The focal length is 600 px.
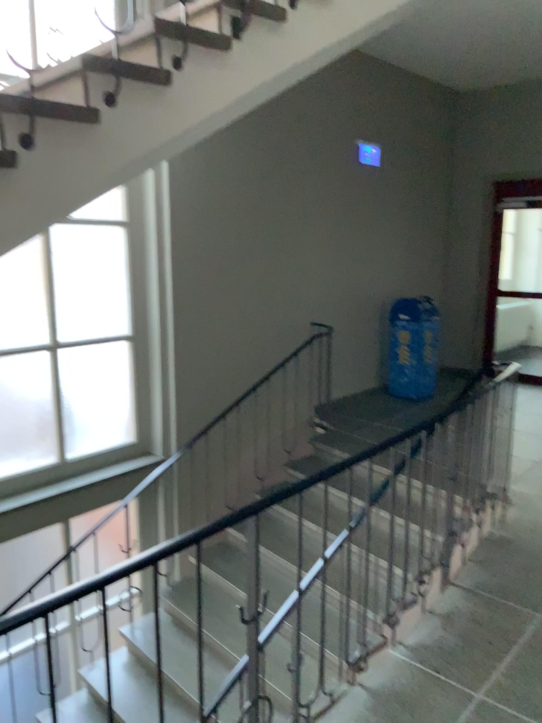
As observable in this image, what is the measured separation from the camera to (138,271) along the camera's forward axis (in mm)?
4566

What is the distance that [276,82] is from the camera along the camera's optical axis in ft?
8.44

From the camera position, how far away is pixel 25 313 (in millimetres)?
3949

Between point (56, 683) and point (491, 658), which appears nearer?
point (491, 658)

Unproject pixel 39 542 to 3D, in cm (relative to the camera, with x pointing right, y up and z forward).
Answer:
(-150, -123, 393)

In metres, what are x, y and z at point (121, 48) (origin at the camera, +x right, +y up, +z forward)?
(-0.50, 1.04, 2.04)

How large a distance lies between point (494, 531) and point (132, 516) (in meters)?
2.61

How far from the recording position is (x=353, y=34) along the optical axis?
2607 millimetres

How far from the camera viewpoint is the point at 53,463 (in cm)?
425

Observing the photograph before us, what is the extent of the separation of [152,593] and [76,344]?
1881mm

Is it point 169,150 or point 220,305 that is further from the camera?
point 220,305

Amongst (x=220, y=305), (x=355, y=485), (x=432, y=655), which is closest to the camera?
(x=432, y=655)

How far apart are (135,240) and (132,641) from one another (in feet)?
9.47

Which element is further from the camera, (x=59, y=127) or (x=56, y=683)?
(x=56, y=683)

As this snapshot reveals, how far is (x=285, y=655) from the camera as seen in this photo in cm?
350

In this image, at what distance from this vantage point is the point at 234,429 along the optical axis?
191 inches

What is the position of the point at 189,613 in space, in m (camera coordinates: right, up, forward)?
(-0.56, -1.81, 4.19)

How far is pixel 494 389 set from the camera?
3596 millimetres

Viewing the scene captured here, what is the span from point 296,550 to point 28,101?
3.37 m

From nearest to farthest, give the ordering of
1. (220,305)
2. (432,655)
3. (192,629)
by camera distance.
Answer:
(432,655) < (192,629) < (220,305)

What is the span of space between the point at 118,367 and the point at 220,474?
3.93ft

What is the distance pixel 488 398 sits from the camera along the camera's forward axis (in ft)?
11.7

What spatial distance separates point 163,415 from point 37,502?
115cm
